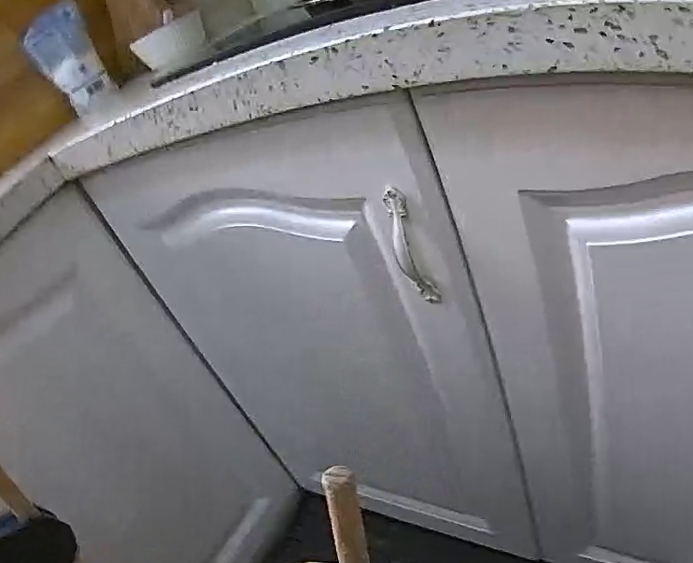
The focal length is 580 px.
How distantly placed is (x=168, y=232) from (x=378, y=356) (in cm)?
26.6

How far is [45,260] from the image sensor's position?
604 mm

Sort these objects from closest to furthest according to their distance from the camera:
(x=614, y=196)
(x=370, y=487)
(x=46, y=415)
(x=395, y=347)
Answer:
(x=614, y=196) → (x=395, y=347) → (x=46, y=415) → (x=370, y=487)

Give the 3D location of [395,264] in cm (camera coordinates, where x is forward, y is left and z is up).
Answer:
(47.5, -4.0, 1.4)

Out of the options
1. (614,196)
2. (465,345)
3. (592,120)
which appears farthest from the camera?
(465,345)

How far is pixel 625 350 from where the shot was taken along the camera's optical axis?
0.402 meters

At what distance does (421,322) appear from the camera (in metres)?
0.508

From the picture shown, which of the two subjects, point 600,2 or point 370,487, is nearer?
point 600,2

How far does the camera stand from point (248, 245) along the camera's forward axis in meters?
0.560

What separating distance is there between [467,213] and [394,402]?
285 millimetres

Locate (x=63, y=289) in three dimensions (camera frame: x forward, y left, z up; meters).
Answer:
(0.627, 0.332, 0.006)

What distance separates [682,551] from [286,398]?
0.537 metres

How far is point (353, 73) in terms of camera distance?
1.135ft

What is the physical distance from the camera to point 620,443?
0.467m

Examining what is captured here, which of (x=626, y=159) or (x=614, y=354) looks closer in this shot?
(x=626, y=159)

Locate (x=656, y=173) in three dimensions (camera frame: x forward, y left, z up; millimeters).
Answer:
(305, -179, 75)

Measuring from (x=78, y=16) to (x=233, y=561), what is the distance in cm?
93.7

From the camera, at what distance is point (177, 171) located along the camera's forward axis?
531mm

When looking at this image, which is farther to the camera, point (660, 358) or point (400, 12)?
point (660, 358)

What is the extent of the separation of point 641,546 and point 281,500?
23.63 inches

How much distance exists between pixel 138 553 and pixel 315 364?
1.247 ft

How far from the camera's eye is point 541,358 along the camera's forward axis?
1.506ft

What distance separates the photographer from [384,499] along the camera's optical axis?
811 millimetres
